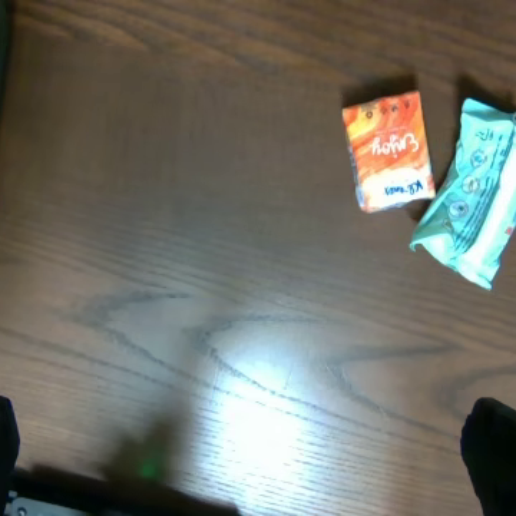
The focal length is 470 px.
Q: How far does the arm still need to advance before the fingertips are even with the package @ x=508, y=148, in m?
A: 0.251m
Q: How much do the fingers need to go left or right to get in line with the package @ x=508, y=148, in m?
A: Right: 0.187m
